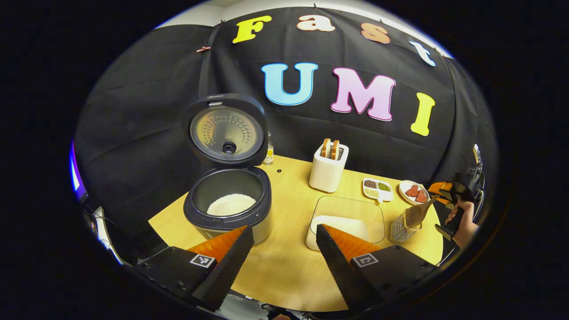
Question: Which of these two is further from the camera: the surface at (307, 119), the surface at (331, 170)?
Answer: the surface at (307, 119)

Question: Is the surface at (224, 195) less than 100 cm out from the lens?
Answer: yes

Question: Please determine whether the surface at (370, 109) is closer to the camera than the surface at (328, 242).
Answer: no

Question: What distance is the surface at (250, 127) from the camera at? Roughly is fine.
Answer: 34 cm

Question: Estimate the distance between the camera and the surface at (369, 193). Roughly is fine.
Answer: 53 cm

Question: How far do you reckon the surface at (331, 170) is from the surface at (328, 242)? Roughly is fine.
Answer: 43 cm

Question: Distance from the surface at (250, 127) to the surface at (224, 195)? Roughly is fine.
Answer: 27 cm

